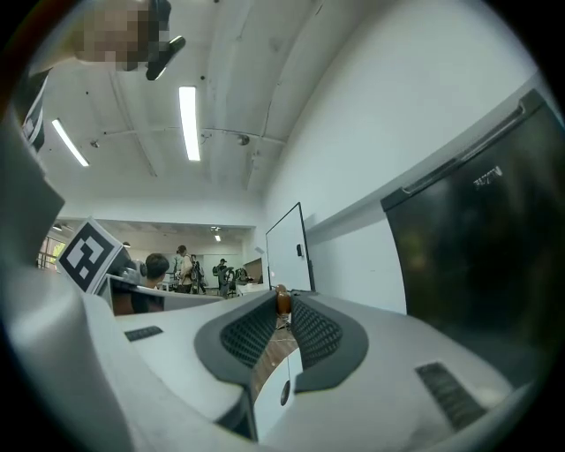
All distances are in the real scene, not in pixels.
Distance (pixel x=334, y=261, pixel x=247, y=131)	2.3 m.
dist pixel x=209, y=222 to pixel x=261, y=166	1.6 m.
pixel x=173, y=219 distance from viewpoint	2.4 m.
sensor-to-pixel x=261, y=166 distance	2.5 m.
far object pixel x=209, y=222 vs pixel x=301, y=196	Pixel x=209, y=222.
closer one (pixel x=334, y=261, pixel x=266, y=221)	Pixel x=334, y=261.
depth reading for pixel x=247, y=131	1.9 m.
